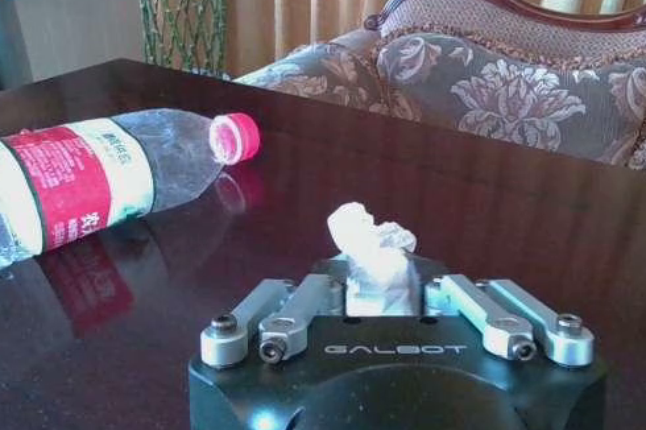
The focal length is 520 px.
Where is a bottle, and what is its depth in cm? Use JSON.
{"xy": [23, 194], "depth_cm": 23.1}
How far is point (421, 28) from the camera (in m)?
1.396
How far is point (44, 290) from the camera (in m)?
0.237
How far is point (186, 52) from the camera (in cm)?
196.9
